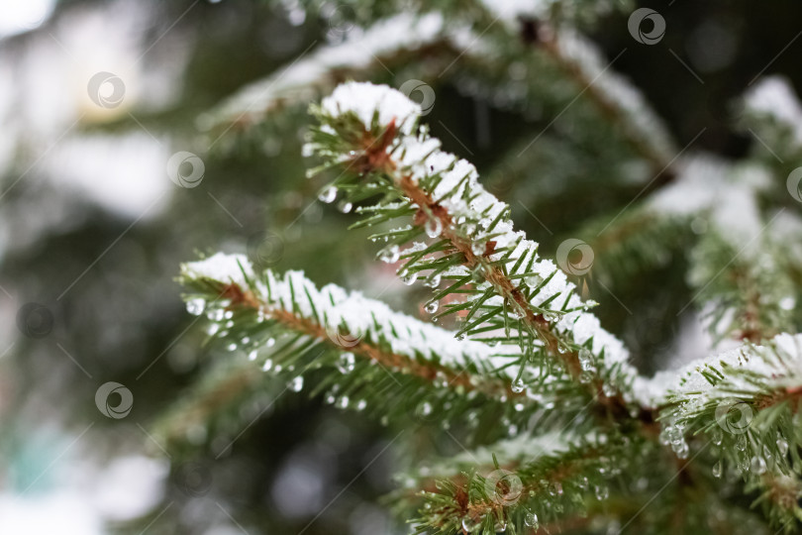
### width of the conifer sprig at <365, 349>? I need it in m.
0.028 m.

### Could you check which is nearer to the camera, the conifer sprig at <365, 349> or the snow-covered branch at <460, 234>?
The snow-covered branch.

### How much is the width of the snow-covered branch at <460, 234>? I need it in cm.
2.5 cm.

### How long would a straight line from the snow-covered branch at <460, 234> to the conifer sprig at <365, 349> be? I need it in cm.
5.5 cm.

